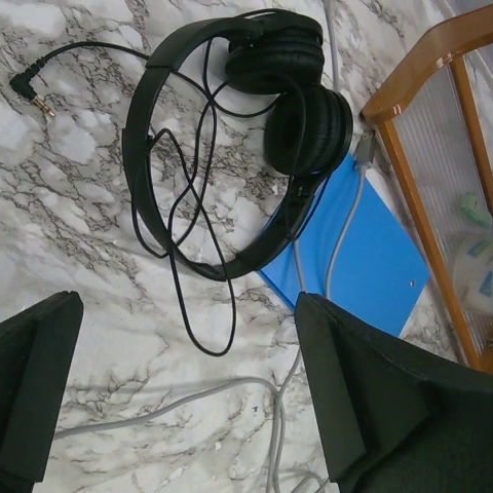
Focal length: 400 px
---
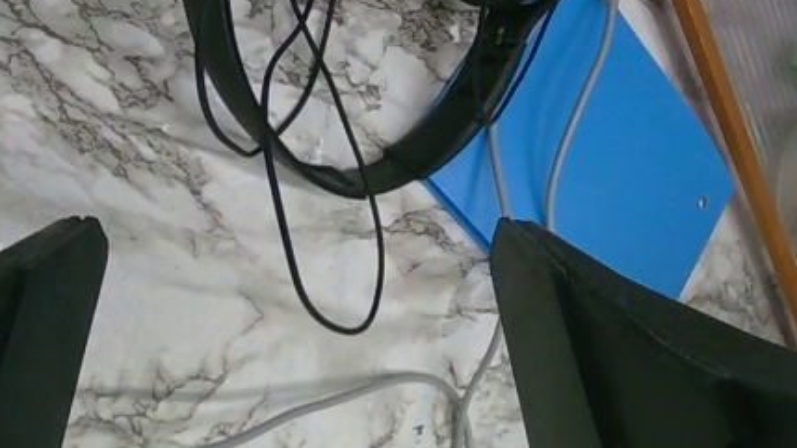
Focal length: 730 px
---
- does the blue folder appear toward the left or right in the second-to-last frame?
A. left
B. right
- B
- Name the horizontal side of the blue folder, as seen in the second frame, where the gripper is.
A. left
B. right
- A
